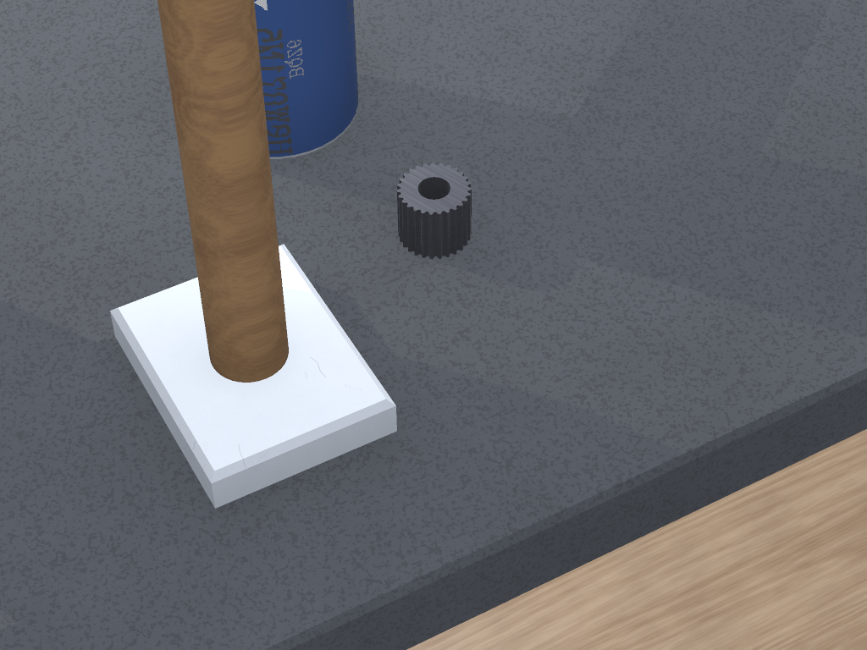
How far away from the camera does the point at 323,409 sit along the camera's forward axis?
520mm

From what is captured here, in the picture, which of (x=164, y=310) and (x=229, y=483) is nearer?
(x=229, y=483)

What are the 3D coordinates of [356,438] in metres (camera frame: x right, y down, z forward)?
(-0.021, 0.031, 0.525)

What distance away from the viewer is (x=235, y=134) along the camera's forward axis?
1.511 ft

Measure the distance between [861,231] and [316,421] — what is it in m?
0.185

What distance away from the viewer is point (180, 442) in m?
0.524

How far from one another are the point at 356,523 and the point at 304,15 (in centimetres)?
15.6

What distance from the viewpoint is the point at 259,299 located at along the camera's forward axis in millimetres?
505

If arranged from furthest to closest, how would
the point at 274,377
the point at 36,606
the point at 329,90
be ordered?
the point at 329,90 → the point at 274,377 → the point at 36,606

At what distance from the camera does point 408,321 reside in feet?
1.845

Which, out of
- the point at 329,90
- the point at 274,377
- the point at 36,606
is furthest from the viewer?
the point at 329,90

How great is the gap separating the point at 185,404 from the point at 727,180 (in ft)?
0.628

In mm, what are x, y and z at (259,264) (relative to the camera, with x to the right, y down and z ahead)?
(-45, -16, 496)

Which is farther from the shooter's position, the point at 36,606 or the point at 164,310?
the point at 164,310

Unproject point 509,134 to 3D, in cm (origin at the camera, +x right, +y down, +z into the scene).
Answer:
(2.5, -6.2, 61.7)

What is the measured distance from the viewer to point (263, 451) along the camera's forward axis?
0.511 m

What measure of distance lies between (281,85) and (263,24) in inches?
0.96

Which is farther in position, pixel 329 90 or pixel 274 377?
pixel 329 90

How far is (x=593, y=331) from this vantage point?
55.9 cm

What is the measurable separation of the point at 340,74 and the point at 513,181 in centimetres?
6.4

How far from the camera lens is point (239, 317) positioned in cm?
50.7

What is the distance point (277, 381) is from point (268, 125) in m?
0.102

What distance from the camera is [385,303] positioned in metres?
0.567
